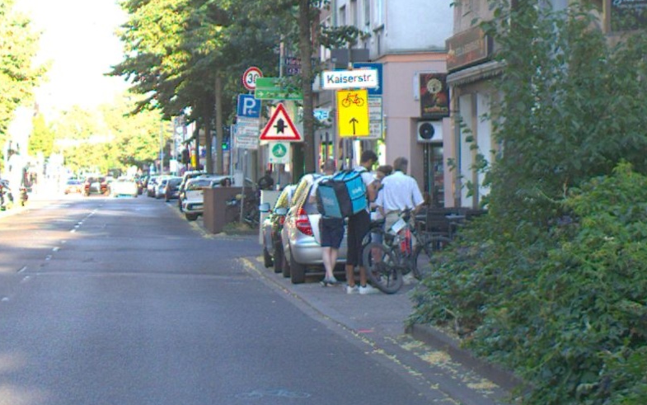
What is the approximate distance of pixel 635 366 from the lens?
16.0 metres

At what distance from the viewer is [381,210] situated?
1425 inches

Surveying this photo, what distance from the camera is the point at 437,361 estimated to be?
22.6 meters

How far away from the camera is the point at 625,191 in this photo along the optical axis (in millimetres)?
18102

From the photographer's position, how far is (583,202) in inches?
806

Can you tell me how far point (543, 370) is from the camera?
19154 millimetres

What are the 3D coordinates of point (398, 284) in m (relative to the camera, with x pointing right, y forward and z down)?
(0.97, 36.45, 1.04)

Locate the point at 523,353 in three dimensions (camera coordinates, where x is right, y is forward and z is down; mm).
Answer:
(1448, 20546, 1082)

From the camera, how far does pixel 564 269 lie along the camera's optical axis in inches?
764

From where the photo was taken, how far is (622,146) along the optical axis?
20.1 m

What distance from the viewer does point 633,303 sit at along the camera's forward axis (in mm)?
16629
